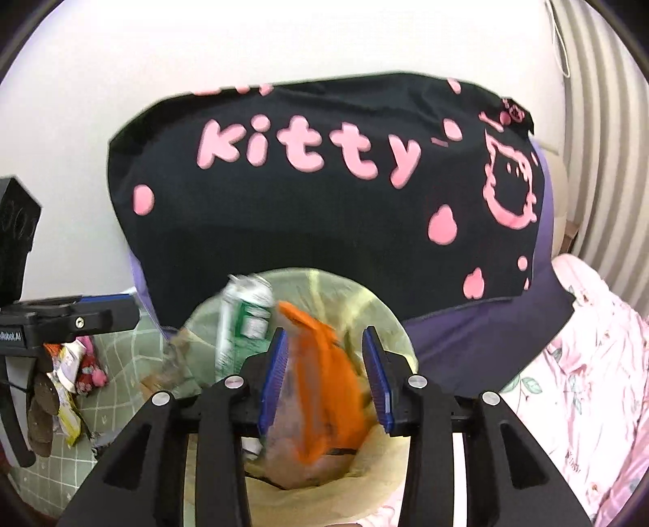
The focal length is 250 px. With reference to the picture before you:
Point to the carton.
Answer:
(243, 324)

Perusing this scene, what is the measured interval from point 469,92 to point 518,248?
39.1 cm

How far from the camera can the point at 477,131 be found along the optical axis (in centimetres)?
36.3

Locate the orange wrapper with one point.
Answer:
(320,388)

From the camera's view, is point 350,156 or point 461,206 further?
point 461,206

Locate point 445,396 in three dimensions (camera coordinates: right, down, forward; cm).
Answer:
(3.9, 4.0, 6.7)

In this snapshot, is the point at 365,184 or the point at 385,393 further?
the point at 365,184

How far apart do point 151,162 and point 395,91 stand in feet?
1.275

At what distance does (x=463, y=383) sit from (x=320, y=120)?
0.491 metres

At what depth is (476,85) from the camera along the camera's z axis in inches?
15.56

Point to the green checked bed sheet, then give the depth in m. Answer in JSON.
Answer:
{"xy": [122, 365], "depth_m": 0.265}

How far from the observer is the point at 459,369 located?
412 mm

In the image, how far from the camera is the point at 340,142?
0.267 m

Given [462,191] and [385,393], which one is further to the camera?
[462,191]

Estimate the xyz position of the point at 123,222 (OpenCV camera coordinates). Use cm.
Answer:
(-25.9, -6.5, 24.3)

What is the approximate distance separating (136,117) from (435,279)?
521 mm

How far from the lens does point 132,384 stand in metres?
0.249

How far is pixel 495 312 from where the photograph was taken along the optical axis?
50.4 cm

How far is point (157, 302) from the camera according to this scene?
27.3 centimetres

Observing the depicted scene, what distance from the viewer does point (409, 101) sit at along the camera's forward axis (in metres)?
0.332
